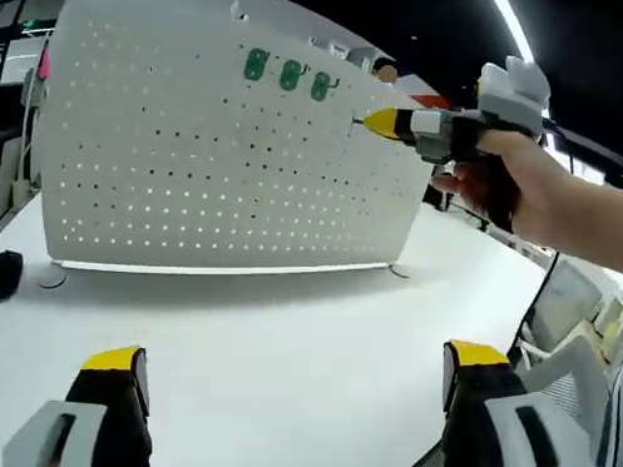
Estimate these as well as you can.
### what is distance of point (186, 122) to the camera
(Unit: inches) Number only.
11.1

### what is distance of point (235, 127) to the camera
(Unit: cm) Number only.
31.6

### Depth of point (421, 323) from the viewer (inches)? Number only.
17.0

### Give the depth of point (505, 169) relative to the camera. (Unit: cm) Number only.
18.1

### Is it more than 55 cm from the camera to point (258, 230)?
no

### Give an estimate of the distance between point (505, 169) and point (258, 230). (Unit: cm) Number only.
34.1

